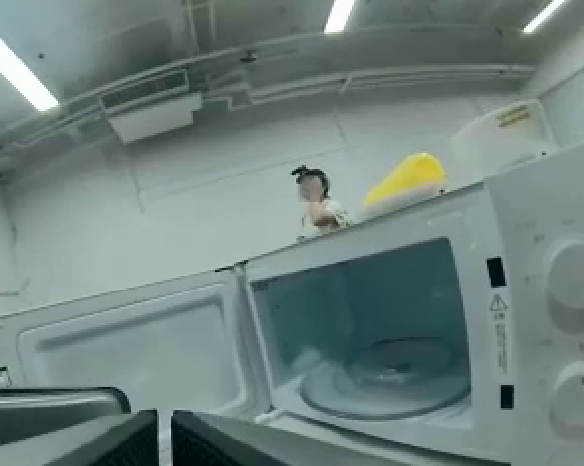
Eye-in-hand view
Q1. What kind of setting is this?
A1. It is an indoor room with pale walls, exposed pipes and bright strip lights on the ceiling.

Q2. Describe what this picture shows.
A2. A white microwave stands with its door open and a turntable inside, with gripper jaws in the foreground and a person and a yellow object visible beyond it.

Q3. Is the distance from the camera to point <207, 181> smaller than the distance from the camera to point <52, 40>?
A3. No.

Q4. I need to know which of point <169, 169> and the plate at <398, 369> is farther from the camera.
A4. Point <169, 169>.

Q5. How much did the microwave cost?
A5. I can't tell the microwave's price from this photo.

